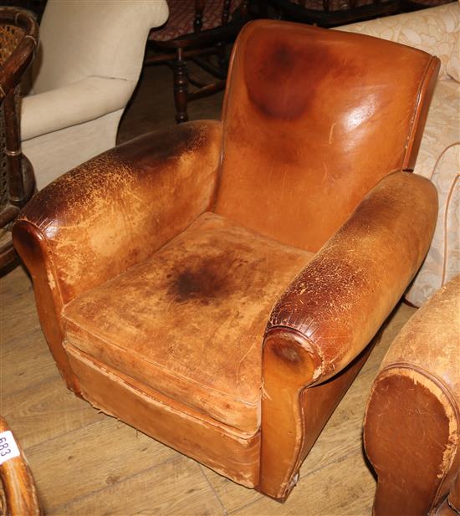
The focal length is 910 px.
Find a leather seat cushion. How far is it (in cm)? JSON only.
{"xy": [192, 317], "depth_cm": 189.0}
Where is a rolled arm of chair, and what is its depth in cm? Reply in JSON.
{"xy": [113, 216], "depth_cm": 197.6}
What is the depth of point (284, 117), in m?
2.079
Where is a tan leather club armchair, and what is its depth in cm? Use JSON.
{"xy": [242, 252], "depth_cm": 207.6}
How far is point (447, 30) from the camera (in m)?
2.577
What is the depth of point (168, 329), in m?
1.869
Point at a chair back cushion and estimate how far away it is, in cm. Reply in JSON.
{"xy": [316, 125], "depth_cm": 204.2}
